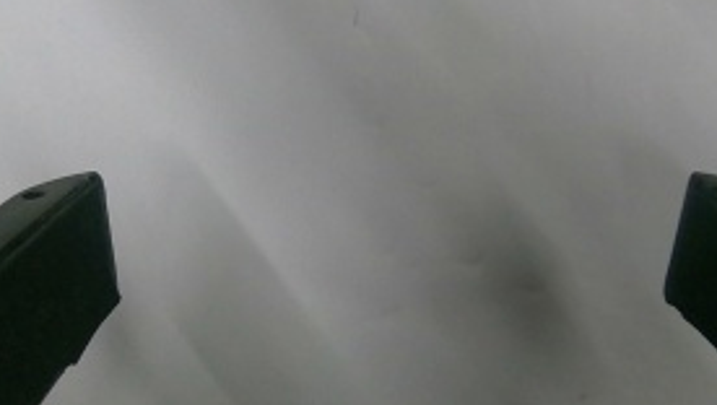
**Could you estimate how far point <539, 318> is from the camera in cm? Number only.**
11.9

**Less than 6 cm between the lens and point <440, 19>?**
No.

**please estimate depth for point <609, 162>
I need it in cm. Number only.**
12.2

**What depth does the camera see point <352, 237> at in cm? Number only.**
11.8

**Work out how far point <440, 19> is from point <616, 125>. I need it in cm. Number only.**
4.5

**In the actual world, point <383, 263> is how far from point <352, 237> in cm? Number only.**
0.8

